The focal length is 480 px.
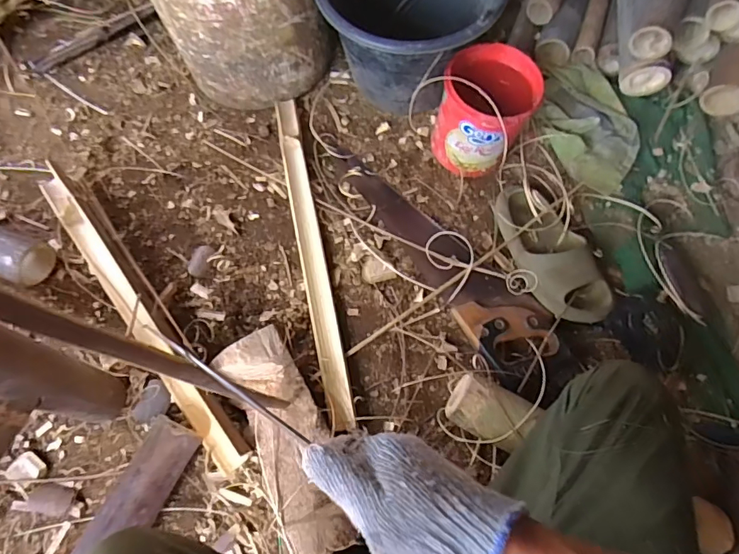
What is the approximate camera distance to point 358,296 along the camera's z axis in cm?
73.9

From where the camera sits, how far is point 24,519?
0.624 metres

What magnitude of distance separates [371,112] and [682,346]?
62.7 centimetres

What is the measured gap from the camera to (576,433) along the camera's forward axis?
1.634 feet

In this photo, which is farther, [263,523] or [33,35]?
[33,35]

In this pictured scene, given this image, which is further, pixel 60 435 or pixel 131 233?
pixel 131 233

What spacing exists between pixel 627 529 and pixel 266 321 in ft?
1.665

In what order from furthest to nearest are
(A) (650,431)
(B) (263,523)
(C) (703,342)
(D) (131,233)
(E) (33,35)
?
(E) (33,35)
(D) (131,233)
(C) (703,342)
(B) (263,523)
(A) (650,431)

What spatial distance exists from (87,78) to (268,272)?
0.542 metres

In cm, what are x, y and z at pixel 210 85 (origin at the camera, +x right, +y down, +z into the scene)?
(-27.4, -32.9, 82.3)

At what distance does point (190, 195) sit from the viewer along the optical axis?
0.793 m

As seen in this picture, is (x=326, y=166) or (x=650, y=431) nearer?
(x=650, y=431)

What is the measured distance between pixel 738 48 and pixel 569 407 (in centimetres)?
66.4

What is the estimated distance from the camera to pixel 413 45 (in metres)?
0.662

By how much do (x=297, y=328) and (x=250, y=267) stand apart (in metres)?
0.123

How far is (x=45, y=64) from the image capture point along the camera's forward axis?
0.899 meters

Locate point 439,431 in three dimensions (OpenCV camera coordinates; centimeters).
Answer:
(9.7, 21.6, 66.7)

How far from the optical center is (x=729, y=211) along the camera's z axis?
78.2cm

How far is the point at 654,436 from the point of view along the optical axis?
1.583ft

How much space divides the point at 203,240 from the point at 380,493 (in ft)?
1.857

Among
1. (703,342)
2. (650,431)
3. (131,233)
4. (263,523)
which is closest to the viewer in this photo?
(650,431)

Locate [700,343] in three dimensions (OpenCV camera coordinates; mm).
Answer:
(475, 95, 688)

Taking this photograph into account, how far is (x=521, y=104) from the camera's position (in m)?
0.713
